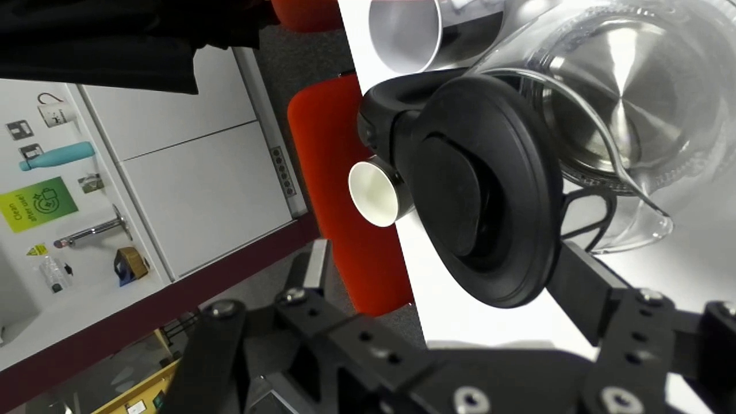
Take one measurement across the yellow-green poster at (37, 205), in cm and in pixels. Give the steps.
Physical size ~ 19.8 cm
Opposite edges: (30, 185), (43, 223)
Apparent size = sqrt((43 - 30)**2 + (223 - 185)**2) = 40 px
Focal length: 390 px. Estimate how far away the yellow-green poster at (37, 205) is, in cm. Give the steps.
Depth = focal length * physical size / apparent size = 390 * 19.8 / 40 = 193.1 cm
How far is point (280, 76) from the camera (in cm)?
201.5
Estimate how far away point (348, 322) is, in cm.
9.7
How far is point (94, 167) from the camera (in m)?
2.067
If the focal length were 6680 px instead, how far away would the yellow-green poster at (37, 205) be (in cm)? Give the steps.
Depth = focal length * physical size / apparent size = 6680 * 19.8 / 40 = 3306.6 cm
